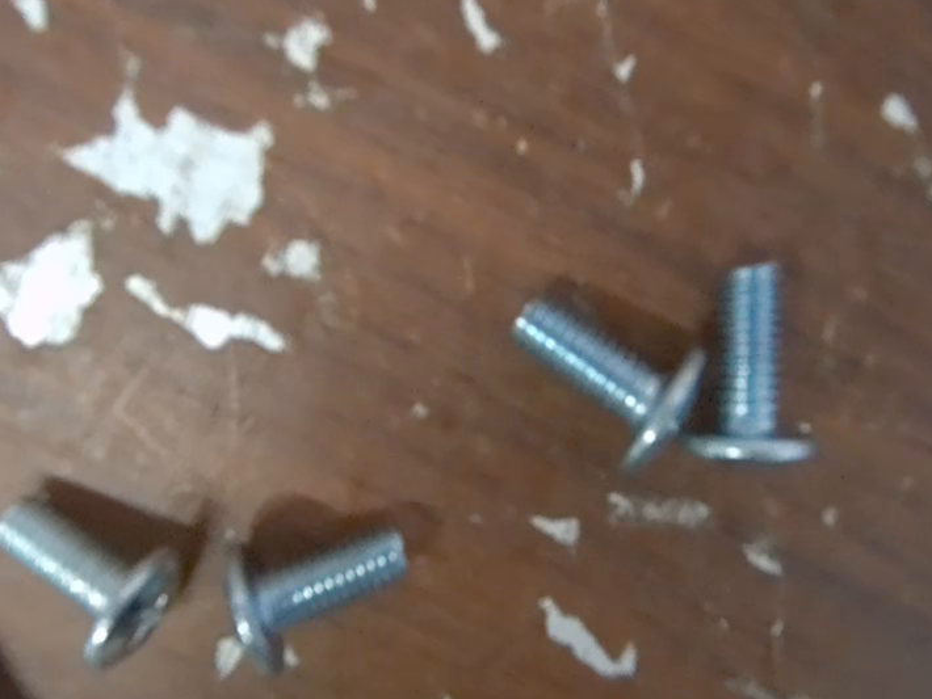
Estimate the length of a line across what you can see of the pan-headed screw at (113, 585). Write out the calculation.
Actual size ~ 1.3 cm
Opposite edges: (57, 512), (150, 633)
Apparent size = sqrt((150 - 57)**2 + (633 - 512)**2) = 153 px
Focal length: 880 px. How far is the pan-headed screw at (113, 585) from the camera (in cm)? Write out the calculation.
Depth = focal length * actual size / apparent size = 880 * 1.3 / 153 = 7.5 cm
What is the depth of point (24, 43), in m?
0.073
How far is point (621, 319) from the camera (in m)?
0.079
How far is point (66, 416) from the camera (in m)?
0.081
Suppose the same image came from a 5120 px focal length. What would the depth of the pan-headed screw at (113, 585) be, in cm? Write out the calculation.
Depth = focal length * actual size / apparent size = 5120 * 1.3 / 153 = 43.5 cm
